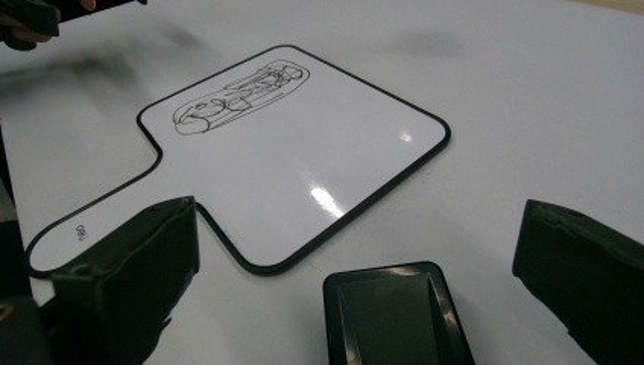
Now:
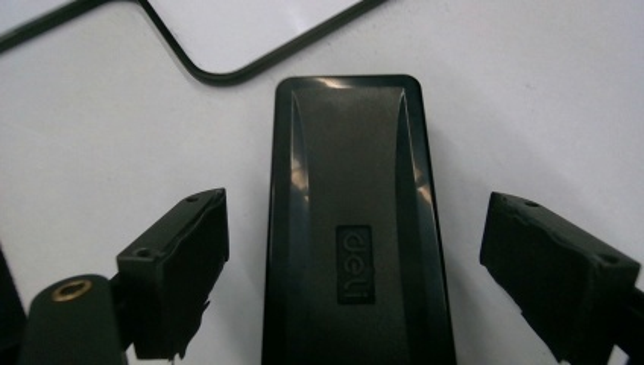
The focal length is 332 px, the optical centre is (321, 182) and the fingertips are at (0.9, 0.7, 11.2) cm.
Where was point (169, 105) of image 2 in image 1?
[224, 297]
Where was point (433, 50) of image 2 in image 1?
[442, 224]
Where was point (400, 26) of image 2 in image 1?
[410, 206]
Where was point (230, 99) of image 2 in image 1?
[277, 286]
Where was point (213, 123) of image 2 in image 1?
[264, 311]
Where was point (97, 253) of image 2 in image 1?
out of view
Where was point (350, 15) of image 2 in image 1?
[367, 204]
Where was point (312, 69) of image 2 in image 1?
[343, 251]
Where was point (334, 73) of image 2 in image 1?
[367, 262]
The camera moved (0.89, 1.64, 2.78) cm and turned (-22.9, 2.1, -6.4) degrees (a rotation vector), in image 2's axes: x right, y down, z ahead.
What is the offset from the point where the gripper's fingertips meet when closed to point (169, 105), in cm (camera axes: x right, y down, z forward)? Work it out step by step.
Match in image 1: (224, 297)
Lens distortion: small
Corrected for the turn = (224, 297) rotated by (22.9, -2.1, 6.4) degrees = (211, 149)
Disparity in y = 149 - 105 = 44 px
Pixels from centre = 149 - 182 = -33 px
Depth = (focal length * move down - pixels from centre * move ahead) / disparity = (332 * 1.64 - (-33) * 2.78) / 44 = (544.48 - (-91.74)) / 44 = 636.22 / 44 = 14.5 cm
Right of the camera = (x - centre x) * depth / focal length = (169 - 321) * 14.5 / 332 = -6.6 cm
Down from the camera = (y - centre y) * depth / focal length = (105 - 182) * 14.5 / 332 = -3.4 cm
Offset = (right, down, depth) - fingertips = (-6.6, -3.4, 14.5) - (0.9, 0.7, 11.2) = (-7.5, -4.1, 3.3) cm
Between the fingers? no
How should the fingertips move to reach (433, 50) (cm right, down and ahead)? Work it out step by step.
Match in image 1: (442, 224)
Lens distortion: small
Corrected for the turn = (442, 224) rotated by (22.9, -2.1, 6.4) degrees = (433, 102)
Disparity in y = 102 - 50 = 52 px
Pixels from centre = 102 - 182 = -80 px
Depth = (focal length * move down - pixels from centre * move ahead) / disparity = (332 * 1.64 - (-80) * 2.78) / 52 = (544.48 - (-222.4)) / 52 = 766.88 / 52 = 14.7 cm
Right of the camera = (x - centre x) * depth / focal length = (433 - 321) * 14.7 / 332 = 5.0 cm
Down from the camera = (y - centre y) * depth / focal length = (50 - 182) * 14.7 / 332 = -5.8 cm
Offset = (right, down, depth) - fingertips = (5.0, -5.8, 14.7) - (0.9, 0.7, 11.2) = (4.1, -6.5, 3.5) cm
Between the fingers? no
